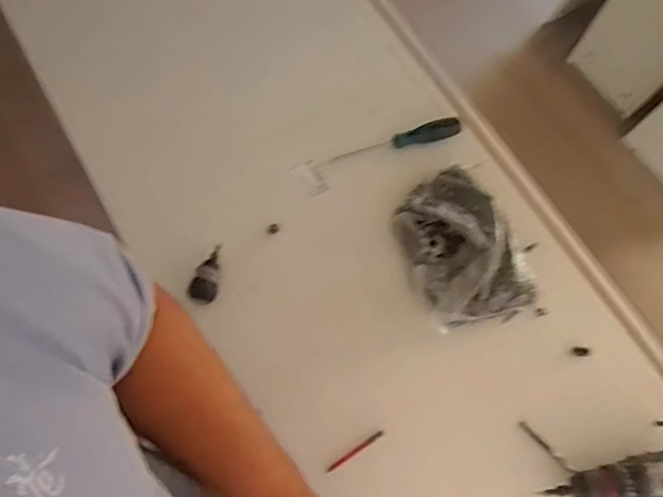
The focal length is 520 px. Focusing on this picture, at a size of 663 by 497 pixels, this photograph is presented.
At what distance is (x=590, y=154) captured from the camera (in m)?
2.167

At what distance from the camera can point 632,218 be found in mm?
2199

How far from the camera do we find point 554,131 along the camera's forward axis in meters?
2.156

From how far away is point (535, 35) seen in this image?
6.271ft

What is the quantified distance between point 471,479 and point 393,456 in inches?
4.04

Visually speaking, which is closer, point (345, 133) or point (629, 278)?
point (345, 133)

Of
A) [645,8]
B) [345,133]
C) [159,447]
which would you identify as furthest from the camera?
[645,8]

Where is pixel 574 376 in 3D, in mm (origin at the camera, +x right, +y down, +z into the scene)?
(340, 180, 731)

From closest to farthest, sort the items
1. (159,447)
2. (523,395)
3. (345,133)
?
(159,447), (523,395), (345,133)

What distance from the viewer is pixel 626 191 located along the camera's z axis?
216.6 centimetres

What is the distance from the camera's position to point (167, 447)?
1.350 ft

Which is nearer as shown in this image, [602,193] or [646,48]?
[646,48]

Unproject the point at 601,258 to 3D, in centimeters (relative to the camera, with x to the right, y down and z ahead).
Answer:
(120.4, 4.5, 233.0)

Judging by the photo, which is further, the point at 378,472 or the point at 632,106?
the point at 632,106

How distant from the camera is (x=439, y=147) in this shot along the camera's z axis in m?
0.835

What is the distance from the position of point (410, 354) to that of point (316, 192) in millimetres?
283

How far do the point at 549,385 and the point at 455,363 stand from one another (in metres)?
0.137

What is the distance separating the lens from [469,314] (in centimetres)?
71.7

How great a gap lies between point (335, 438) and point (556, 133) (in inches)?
74.16

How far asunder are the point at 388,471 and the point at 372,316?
20.2cm

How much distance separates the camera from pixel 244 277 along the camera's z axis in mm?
737

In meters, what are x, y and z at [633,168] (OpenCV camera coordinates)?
(1.225, -0.326, 2.119)

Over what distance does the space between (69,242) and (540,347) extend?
2.088 feet
